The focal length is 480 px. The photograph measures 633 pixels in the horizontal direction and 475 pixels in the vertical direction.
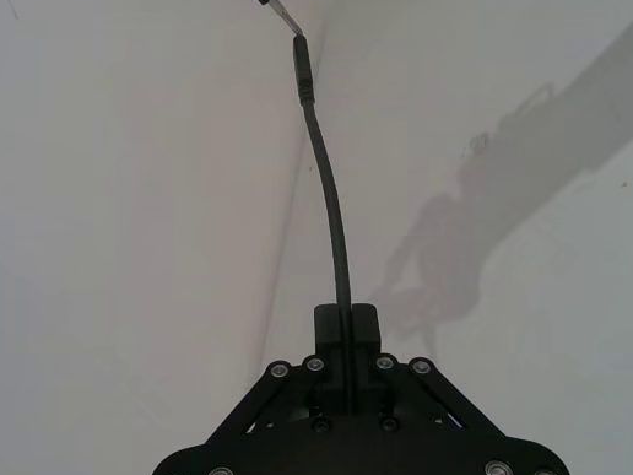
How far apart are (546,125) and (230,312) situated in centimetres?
42.1

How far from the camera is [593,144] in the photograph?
1.057ft

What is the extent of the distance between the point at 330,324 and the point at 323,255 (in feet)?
1.427

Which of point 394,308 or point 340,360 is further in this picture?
point 394,308

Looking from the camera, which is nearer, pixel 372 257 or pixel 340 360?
pixel 340 360

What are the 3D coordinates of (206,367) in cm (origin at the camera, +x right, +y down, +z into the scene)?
(-12.8, 15.2, 56.0)

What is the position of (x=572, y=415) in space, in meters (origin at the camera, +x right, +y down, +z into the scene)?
(0.143, 0.099, 0.260)

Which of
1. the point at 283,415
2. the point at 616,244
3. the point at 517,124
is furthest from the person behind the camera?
the point at 517,124

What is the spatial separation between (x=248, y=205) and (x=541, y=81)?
444mm

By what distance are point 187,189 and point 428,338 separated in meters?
0.417

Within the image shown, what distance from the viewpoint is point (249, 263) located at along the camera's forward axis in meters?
0.673

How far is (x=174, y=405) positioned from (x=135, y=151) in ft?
1.080

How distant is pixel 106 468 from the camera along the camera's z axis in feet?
1.475

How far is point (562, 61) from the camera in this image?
378 mm

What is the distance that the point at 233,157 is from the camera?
741 millimetres

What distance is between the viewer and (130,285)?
551 mm

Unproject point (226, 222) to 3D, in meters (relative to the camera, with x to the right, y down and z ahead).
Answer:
(-0.126, -0.020, 0.681)

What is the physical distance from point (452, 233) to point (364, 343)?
270 millimetres

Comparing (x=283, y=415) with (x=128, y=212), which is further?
(x=128, y=212)

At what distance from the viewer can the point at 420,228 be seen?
1.463ft

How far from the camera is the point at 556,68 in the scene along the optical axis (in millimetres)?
380

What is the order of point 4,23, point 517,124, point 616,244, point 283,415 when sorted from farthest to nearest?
point 4,23
point 517,124
point 616,244
point 283,415

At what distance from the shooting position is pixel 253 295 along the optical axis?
650 millimetres
